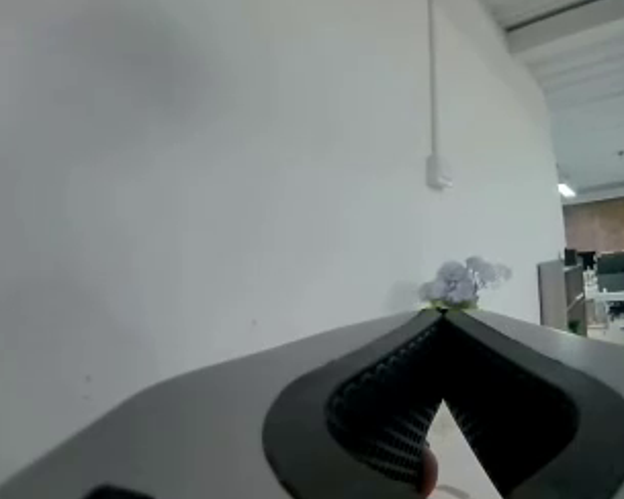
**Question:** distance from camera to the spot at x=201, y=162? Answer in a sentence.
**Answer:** The camera sees the spot at x=201, y=162 at a depth of 48.2 cm.

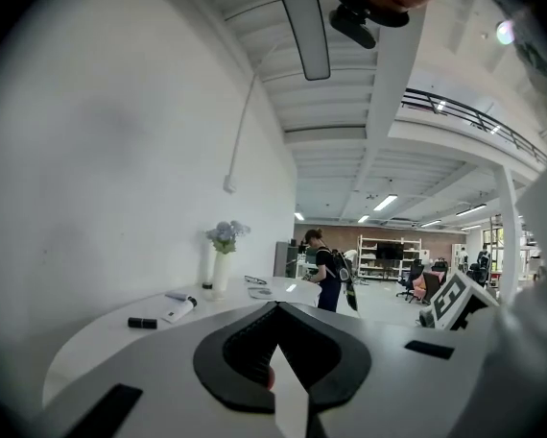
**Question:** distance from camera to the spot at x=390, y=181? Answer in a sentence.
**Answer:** The camera sees the spot at x=390, y=181 at a depth of 274.5 cm.

